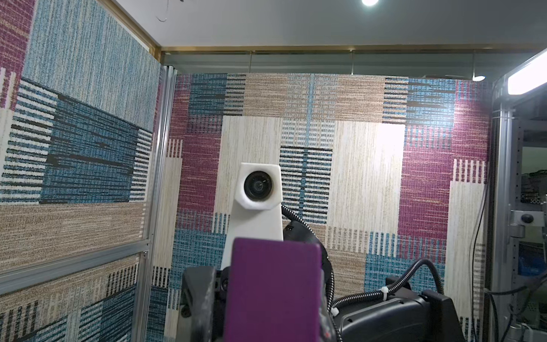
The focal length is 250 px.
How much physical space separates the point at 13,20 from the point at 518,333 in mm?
1262

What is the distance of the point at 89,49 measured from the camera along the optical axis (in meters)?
0.582

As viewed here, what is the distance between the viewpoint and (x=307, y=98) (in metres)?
0.791

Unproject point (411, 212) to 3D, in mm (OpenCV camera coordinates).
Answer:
(397, 113, 729)

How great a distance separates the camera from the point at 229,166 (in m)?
0.815

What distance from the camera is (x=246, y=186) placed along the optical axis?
0.639 ft

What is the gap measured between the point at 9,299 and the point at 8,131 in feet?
0.973

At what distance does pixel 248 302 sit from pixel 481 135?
89.5 centimetres

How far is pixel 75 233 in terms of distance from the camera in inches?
22.94

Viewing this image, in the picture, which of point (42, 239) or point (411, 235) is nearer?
point (42, 239)

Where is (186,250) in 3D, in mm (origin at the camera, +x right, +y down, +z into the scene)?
(-289, 246, 817)

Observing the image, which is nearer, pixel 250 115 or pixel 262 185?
pixel 262 185

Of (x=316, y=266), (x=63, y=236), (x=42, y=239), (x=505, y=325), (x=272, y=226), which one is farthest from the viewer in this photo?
(x=505, y=325)

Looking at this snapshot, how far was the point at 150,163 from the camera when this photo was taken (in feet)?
2.708

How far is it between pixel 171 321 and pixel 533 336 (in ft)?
3.320

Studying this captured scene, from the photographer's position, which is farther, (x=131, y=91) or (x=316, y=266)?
(x=131, y=91)

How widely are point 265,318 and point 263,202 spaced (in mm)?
119

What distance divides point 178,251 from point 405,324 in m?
0.700

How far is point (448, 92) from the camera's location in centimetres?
74.9

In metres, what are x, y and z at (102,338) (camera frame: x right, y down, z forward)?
(-0.484, 0.442, 0.686)

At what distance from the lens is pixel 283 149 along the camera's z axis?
0.790m

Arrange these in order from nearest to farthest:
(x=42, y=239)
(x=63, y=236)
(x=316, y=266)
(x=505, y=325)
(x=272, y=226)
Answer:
(x=316, y=266) → (x=272, y=226) → (x=42, y=239) → (x=63, y=236) → (x=505, y=325)

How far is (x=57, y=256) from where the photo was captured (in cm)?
54.4
